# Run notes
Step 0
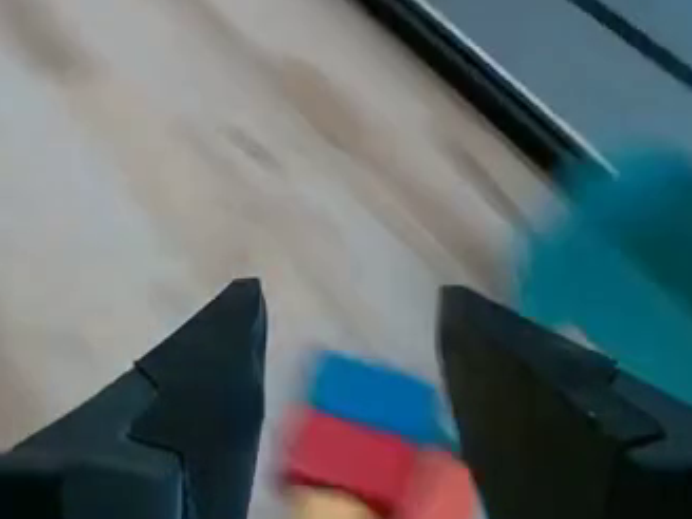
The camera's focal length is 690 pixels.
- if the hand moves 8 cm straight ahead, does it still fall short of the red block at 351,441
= yes
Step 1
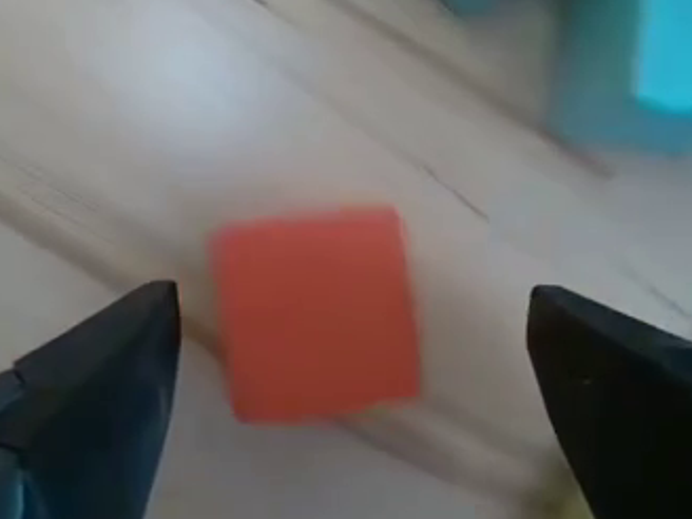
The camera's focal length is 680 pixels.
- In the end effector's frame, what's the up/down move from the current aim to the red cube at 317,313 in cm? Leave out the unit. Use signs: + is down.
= +0.3
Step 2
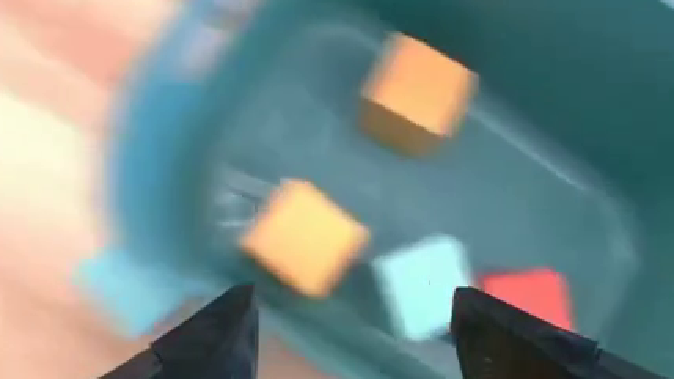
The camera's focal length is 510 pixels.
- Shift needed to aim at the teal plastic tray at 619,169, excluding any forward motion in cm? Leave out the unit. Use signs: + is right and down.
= [+11.5, -0.3]
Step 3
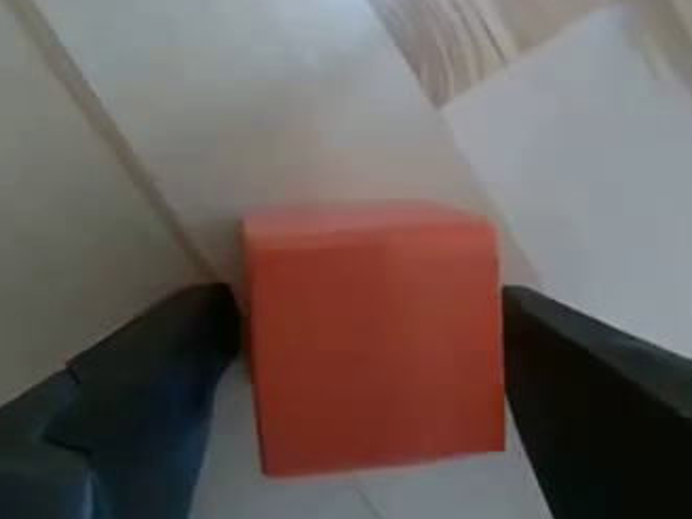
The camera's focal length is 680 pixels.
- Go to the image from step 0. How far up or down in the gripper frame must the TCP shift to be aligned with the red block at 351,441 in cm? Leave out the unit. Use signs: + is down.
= +15.4
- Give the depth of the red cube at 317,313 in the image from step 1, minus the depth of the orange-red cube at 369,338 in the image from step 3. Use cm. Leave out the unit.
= 3.2
